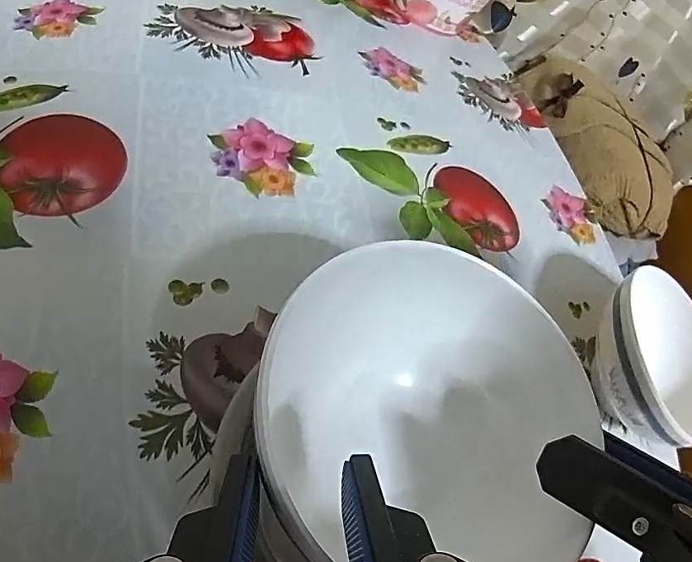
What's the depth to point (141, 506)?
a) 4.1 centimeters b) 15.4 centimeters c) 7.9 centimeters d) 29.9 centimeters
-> b) 15.4 centimeters
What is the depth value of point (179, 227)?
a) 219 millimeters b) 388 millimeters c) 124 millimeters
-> a) 219 millimeters
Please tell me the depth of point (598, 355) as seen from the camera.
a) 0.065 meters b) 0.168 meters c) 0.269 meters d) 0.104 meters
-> c) 0.269 meters
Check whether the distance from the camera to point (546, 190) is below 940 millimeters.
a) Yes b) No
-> a) Yes
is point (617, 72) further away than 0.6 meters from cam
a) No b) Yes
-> b) Yes
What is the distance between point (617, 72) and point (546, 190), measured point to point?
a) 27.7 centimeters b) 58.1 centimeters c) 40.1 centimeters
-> b) 58.1 centimeters
